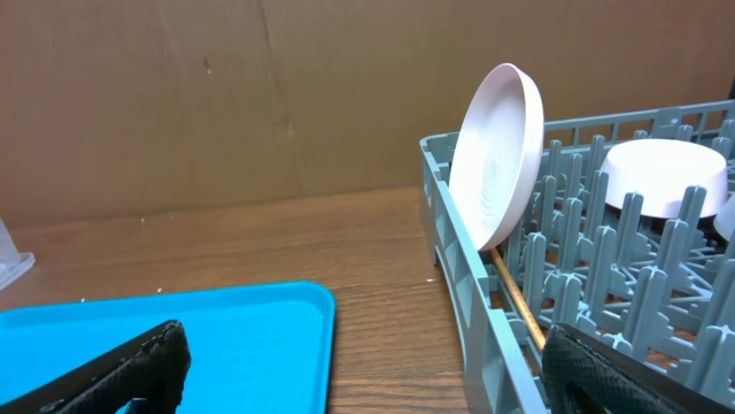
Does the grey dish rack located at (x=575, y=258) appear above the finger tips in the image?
Yes.
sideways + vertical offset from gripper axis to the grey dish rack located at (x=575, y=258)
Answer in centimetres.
Right by 20.9 centimetres and down by 12.9 centimetres.
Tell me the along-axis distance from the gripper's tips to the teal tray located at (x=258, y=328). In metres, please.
0.211 metres.
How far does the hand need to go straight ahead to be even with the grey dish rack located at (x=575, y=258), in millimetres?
243 millimetres.
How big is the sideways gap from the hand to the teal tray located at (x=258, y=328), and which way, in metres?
Left by 0.105 metres.
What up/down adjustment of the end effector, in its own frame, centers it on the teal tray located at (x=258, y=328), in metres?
Down by 0.191 metres.
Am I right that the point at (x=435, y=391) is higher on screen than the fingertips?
No.
